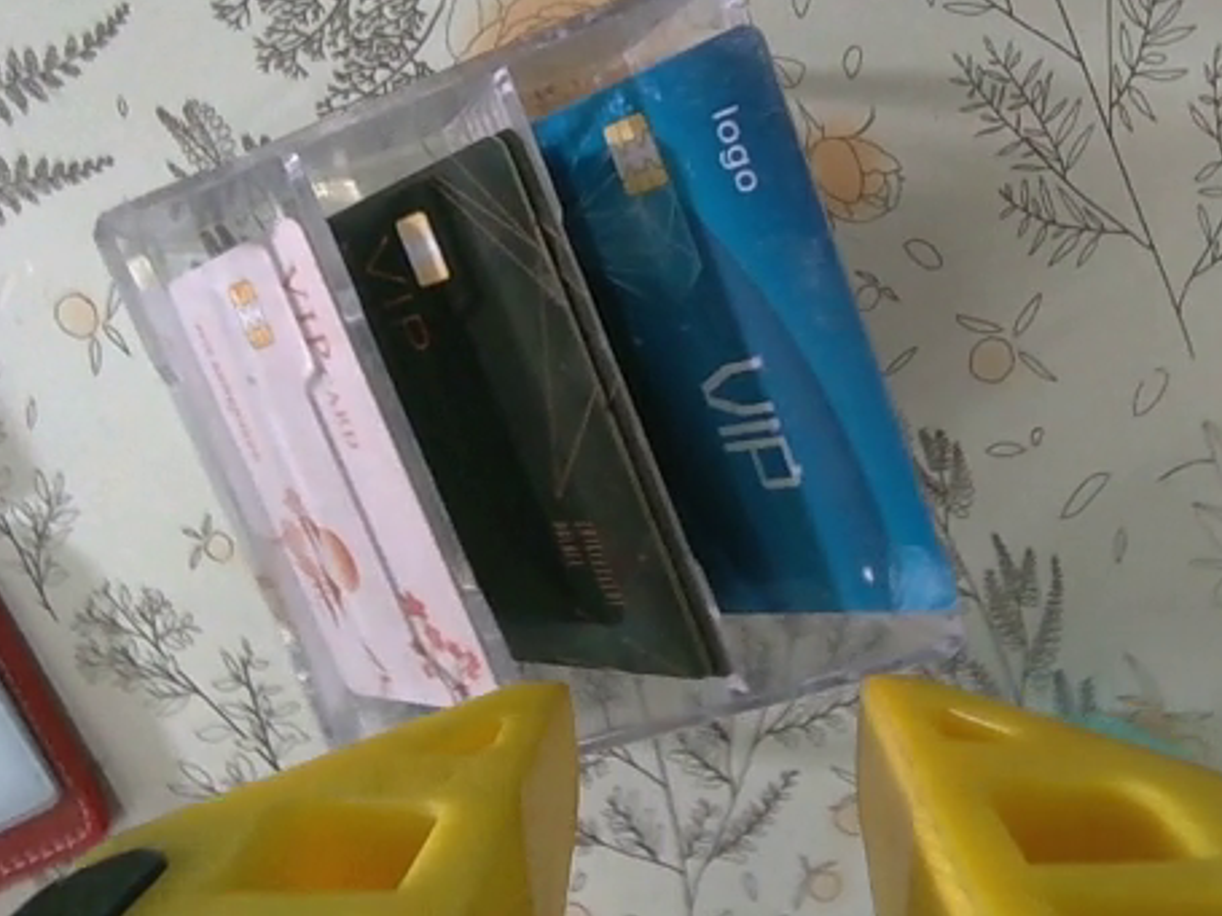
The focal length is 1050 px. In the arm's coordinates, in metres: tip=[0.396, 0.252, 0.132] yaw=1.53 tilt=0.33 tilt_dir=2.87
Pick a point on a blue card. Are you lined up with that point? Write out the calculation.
Blue card: pixel (742, 358)
Going straight down, the gripper lands at: (682, 531)
Gap right in the picture: about 0.009 m
Gap up in the picture: about 0.024 m
Picture right, in the arm's axes = (cos(yaw), sin(yaw)) = (cos(1.53), sin(1.53)) = (0.041, 0.999)
Picture up, in the arm's axes = (-sin(yaw), cos(yaw)) = (-0.999, 0.041)
Move = gap right * picture right + gap up * picture up = 0.009 * (0.041, 0.999) + 0.024 * (-0.999, 0.041) = (-0.024, 0.010) m
New position = tip + move = (0.396, 0.252) + (-0.024, 0.010) = (0.372, 0.262) m
Length of the move = sqrt((-0.024)^2 + 0.010^2) = 0.026 m
Lined up (within 0.02 m)? 0.026 >= 0.02, so no
